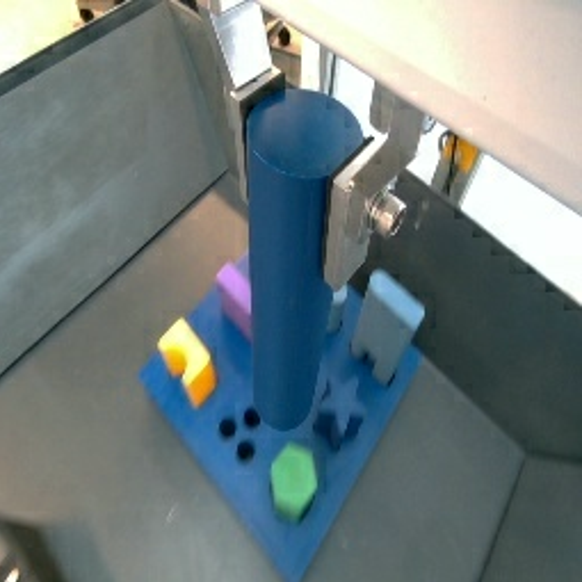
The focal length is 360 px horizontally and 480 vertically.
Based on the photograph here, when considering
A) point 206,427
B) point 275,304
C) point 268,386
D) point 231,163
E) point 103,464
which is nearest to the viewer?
point 275,304

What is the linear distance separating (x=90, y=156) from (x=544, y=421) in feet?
1.979

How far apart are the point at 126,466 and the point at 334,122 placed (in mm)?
386

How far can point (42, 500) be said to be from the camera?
0.376 m

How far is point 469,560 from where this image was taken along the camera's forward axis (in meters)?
0.370

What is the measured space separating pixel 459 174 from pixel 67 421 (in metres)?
0.504

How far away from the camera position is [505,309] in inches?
14.51

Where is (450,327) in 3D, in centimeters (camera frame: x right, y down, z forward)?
(18.8, 3.2, 42.1)

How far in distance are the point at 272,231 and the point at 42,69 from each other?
1.610 ft

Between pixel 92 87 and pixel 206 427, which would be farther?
pixel 92 87

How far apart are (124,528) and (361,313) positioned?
0.301 m

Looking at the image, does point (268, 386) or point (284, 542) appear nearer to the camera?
point (268, 386)

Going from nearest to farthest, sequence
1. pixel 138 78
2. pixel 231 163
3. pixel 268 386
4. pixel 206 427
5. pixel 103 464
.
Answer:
pixel 268 386 < pixel 206 427 < pixel 103 464 < pixel 138 78 < pixel 231 163

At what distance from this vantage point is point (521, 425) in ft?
1.330

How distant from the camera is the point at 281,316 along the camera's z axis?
152 mm

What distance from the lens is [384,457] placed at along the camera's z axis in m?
0.409

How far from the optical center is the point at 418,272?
16.69 inches

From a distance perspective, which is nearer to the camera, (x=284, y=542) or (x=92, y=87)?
(x=284, y=542)

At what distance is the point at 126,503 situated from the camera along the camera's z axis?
37.9 cm

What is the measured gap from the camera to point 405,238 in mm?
420

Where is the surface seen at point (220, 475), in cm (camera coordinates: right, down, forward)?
(-7.0, 13.7, 34.8)

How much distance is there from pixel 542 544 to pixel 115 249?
561mm

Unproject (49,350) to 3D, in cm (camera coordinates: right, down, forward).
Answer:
(-31.0, 5.7, 44.6)
